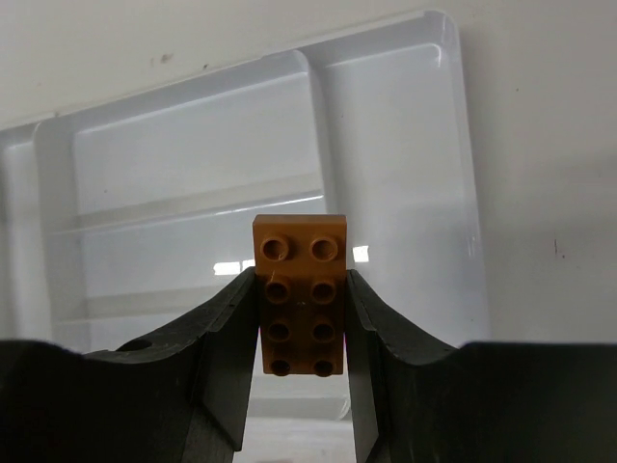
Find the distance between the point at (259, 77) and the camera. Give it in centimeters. I'd estimate 31 cm.
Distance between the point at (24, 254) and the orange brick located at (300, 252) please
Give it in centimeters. The distance is about 39 cm.
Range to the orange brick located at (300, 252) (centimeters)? It's roughly 13 cm from the lens.
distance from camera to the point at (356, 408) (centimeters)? It's roughly 10 cm from the lens.
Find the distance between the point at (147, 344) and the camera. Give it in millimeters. Close to 75 mm.
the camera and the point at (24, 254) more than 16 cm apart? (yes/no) Yes.
